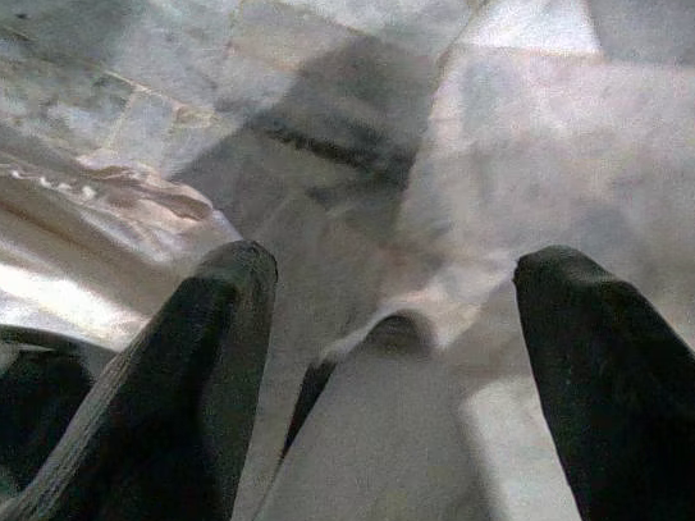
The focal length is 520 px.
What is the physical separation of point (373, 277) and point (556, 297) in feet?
1.819

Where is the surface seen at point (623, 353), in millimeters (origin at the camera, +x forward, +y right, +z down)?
(64, 35, 12)

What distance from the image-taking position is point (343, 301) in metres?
0.641

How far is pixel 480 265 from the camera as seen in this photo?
0.626m

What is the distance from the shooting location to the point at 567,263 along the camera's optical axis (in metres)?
0.088

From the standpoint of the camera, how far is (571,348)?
77 mm

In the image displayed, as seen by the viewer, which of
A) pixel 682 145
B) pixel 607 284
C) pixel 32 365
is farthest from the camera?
pixel 682 145

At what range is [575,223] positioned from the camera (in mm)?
619

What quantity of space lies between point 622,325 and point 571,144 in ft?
2.040

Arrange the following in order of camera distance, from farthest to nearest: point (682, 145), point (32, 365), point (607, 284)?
1. point (682, 145)
2. point (32, 365)
3. point (607, 284)

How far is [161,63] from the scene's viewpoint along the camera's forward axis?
2.211 ft

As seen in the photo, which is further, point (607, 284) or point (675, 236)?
point (675, 236)

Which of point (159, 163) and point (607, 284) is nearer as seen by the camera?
point (607, 284)

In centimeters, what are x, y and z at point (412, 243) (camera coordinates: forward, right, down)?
(63.4, 8.1, -2.0)

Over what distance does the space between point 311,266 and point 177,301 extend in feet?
1.874

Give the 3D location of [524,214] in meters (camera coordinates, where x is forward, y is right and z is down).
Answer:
(0.623, 0.217, -0.056)

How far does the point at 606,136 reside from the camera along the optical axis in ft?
2.024

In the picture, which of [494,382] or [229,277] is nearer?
[229,277]

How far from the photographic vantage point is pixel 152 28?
0.677m

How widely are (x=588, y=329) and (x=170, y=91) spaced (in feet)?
2.276

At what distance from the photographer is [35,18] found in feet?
2.282

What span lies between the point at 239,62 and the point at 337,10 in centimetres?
14.0

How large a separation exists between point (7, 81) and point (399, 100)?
20.65 inches
